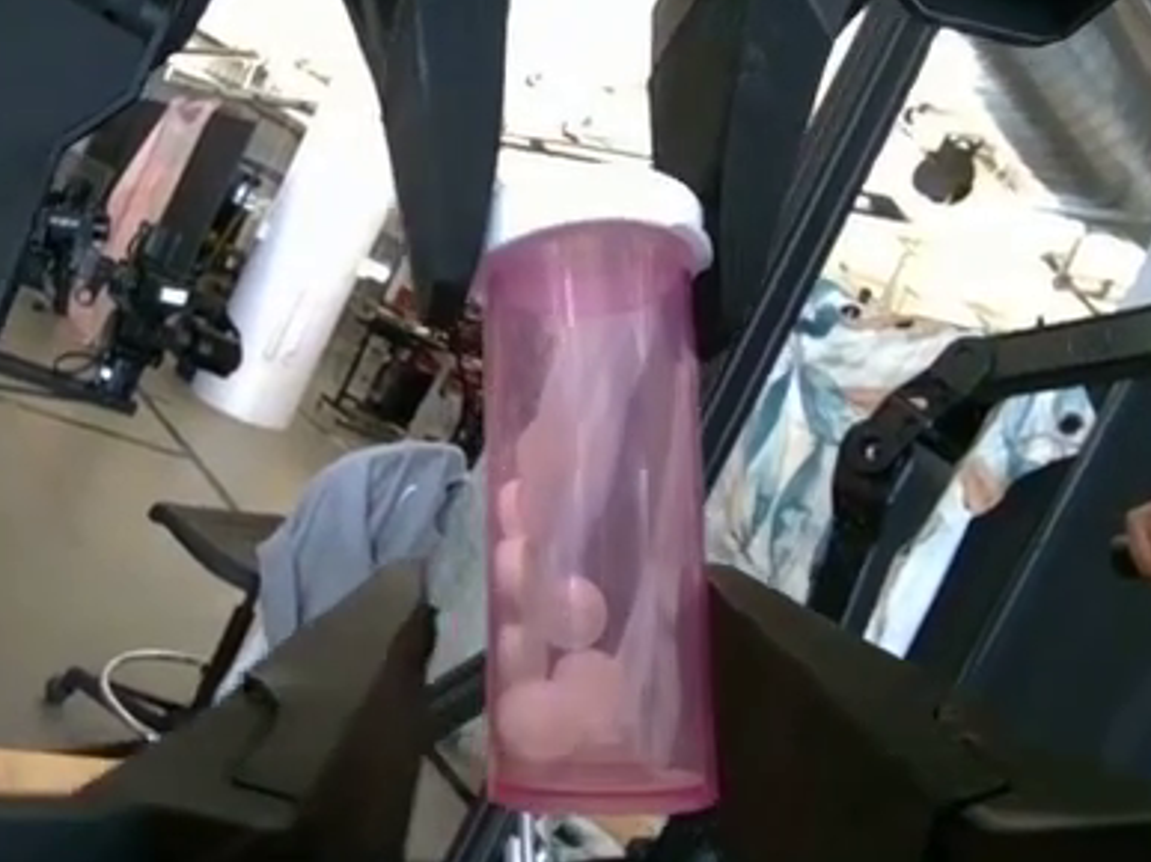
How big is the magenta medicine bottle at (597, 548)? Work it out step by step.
Physical span ≈ 6.8 cm
Edge pixels: (593, 167), (601, 812)
Apparent span = √((601 − 593)² + (812 − 167)²) = 645 px
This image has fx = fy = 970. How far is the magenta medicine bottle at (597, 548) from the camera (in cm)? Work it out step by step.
Distance = focal length × physical span / apparent span = 970 × 6.8 / 645 = 10.2 cm
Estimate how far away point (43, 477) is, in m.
3.122
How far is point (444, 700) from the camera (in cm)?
49.0
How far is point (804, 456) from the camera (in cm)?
279.0
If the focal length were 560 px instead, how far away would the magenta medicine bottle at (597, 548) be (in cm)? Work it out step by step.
Distance = focal length × physical span / apparent span = 560 × 6.8 / 645 = 5.9 cm
